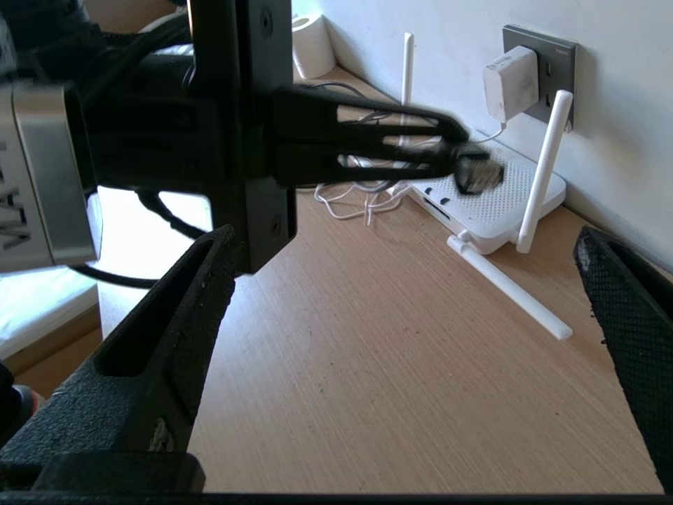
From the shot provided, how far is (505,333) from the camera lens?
41.5cm

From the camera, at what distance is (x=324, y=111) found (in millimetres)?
165

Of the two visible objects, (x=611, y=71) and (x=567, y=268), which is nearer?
(x=611, y=71)

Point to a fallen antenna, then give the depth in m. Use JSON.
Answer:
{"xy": [510, 287], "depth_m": 0.425}

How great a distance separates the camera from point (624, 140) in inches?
14.73

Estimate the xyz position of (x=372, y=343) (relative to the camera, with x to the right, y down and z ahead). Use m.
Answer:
(0.036, 0.092, 0.458)

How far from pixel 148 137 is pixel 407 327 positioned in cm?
34.3

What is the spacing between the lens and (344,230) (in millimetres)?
585

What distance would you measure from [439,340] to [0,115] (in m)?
0.377

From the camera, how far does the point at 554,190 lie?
47.6 cm

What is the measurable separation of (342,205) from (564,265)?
0.297 metres

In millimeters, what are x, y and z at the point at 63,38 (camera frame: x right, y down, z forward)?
(-94, -74, 162)

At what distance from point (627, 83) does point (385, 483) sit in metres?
0.376

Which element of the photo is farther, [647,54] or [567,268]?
[567,268]

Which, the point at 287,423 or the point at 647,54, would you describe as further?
the point at 287,423

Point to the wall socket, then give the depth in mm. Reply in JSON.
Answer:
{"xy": [554, 74], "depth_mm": 402}

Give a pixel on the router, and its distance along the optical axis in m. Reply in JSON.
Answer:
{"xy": [496, 203], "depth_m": 0.485}

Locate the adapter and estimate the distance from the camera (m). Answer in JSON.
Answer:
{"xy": [510, 83], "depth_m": 0.419}

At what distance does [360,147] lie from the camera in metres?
0.169

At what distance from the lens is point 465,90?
0.558m

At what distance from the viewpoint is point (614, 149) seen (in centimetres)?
38.9
